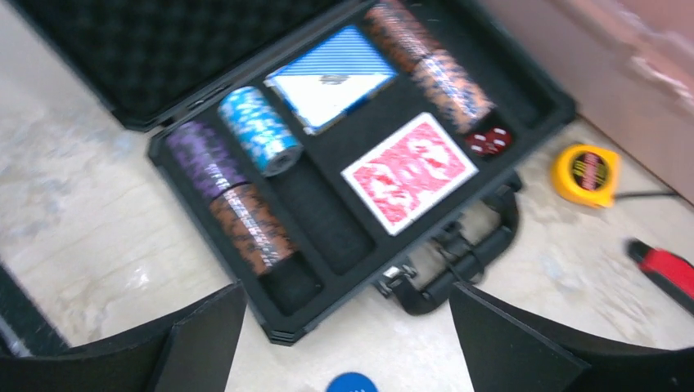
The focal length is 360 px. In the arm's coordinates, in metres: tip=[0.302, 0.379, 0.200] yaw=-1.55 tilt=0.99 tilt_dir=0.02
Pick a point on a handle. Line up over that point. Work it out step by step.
Handle: at (466, 261)
Spot straight below the gripper: (346, 290)
Offset right in the picture ≈ 0.107 m
Offset up in the picture ≈ 0.025 m
Picture right, in the arm's axes = (cos(yaw), sin(yaw)) = (cos(-1.55), sin(-1.55)) = (0.021, -1.000)
Picture up, in the arm's axes = (-sin(yaw), cos(yaw)) = (1.000, 0.021)
Move = offset right × picture right + offset up × picture up = 0.107 × (0.021, -1.000) + 0.025 × (1.000, 0.021) = (0.027, -0.106) m
New position = tip + move = (0.302, 0.379) + (0.027, -0.106) = (0.329, 0.273) m
Distance to move = √(0.027² + (-0.106)²) = 0.109 m
Already lined up (within 0.02 m)? 0.109 ≥ 0.02, so no
